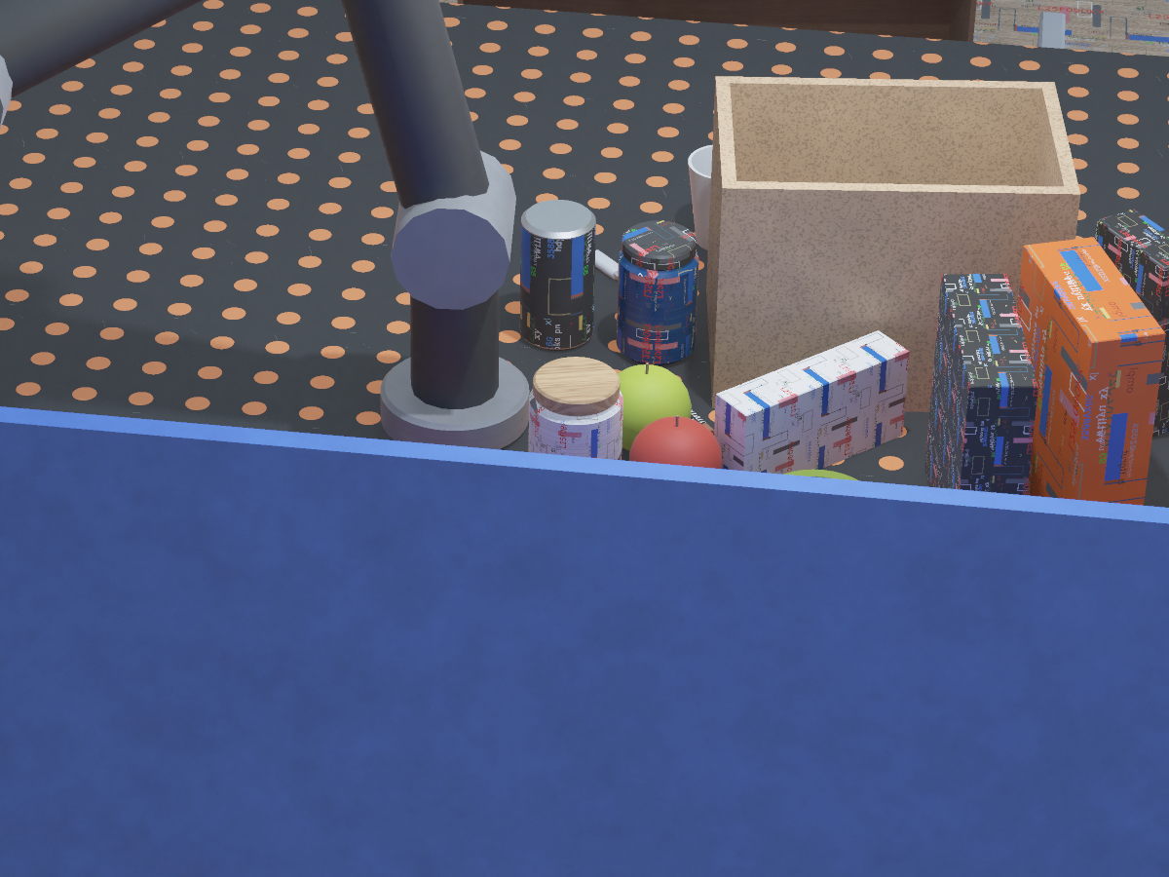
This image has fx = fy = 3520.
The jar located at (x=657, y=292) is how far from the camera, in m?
3.1 m
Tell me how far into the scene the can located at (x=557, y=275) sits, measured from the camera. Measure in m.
3.1 m
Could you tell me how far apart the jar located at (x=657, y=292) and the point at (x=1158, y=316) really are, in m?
0.4 m
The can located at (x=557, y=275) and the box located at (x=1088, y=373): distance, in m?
0.5 m
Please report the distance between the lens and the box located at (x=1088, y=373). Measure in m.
2.8 m
